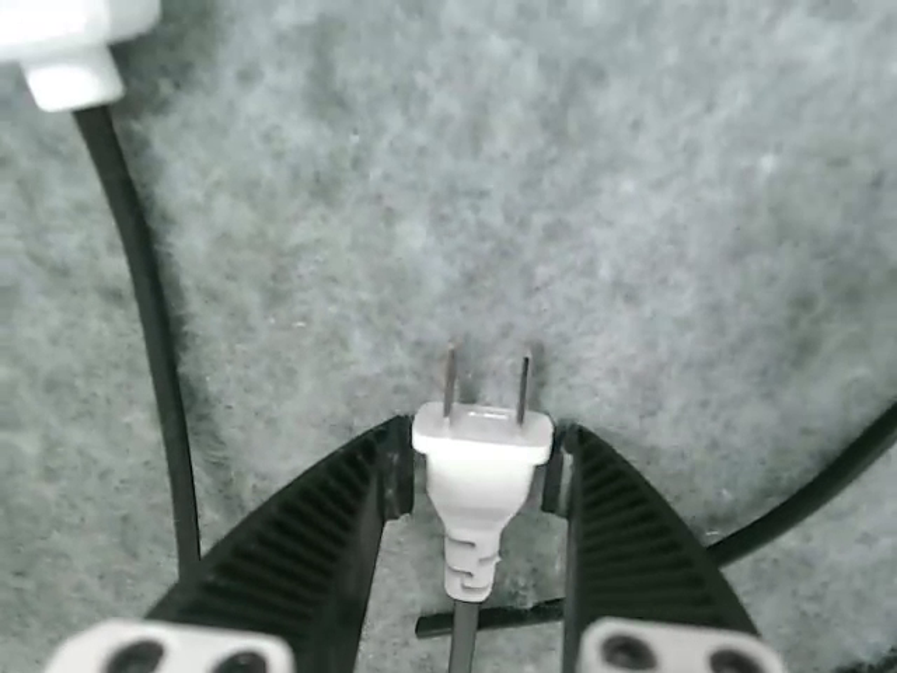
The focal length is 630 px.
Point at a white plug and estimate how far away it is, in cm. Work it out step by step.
Pixel: (484, 452)
Edge pixels: (412, 443), (527, 493)
Apparent size = sqrt((527 - 412)^2 + (493 - 443)^2) = 125 px
Actual size ≈ 2.3 cm
Depth = focal length * actual size / apparent size = 630 * 2.3 / 125 = 11.6 cm
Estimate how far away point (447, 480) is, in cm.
11.6
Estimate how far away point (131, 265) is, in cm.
10.7
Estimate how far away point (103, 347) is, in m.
0.117
